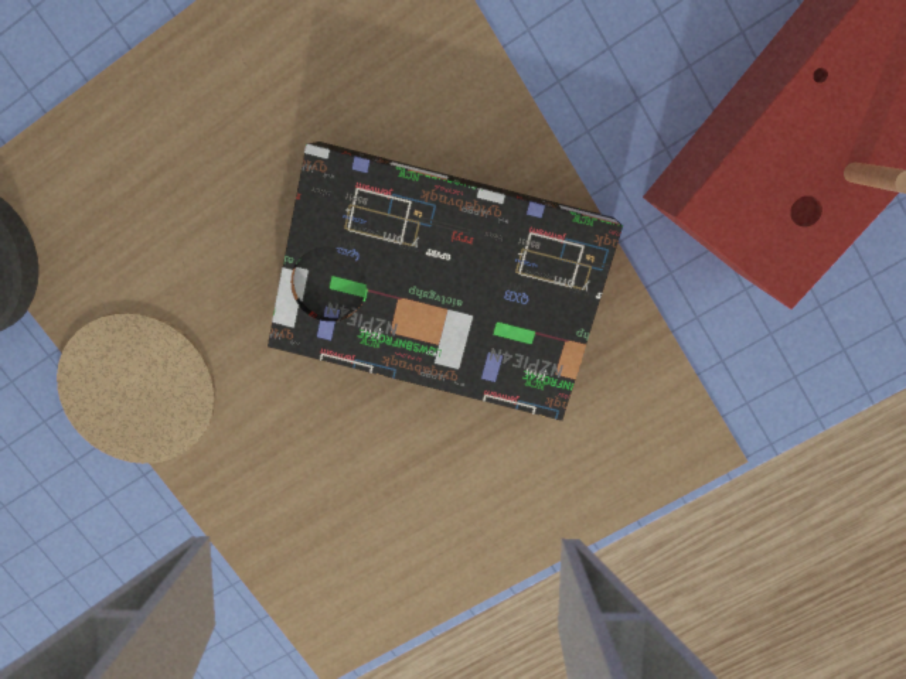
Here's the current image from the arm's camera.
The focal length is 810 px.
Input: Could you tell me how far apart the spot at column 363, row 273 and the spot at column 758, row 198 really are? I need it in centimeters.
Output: 19
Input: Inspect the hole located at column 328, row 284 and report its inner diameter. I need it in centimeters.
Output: 4
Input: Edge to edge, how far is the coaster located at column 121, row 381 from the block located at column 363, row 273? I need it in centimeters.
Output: 5
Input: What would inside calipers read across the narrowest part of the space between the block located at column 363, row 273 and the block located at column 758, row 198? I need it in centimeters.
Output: 2
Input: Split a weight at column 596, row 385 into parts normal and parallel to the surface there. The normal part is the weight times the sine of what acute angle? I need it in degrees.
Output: 90
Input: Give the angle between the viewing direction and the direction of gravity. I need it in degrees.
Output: 16
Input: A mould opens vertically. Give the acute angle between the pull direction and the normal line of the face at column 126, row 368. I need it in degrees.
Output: 0
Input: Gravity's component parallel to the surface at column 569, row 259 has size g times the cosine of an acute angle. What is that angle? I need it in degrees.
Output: 90
